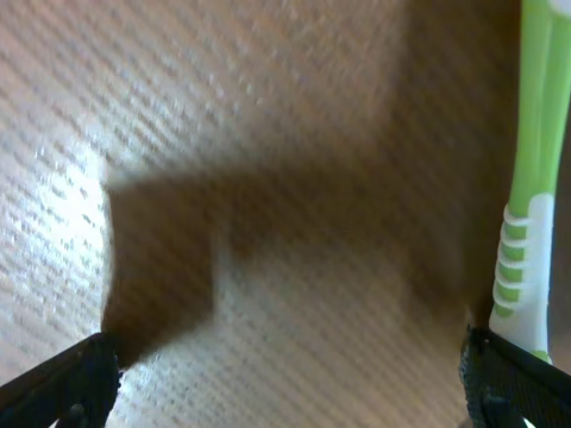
Quick sanity check: is the green toothbrush closer than 4 centimeters to the end effector tips? Answer yes or no.
no
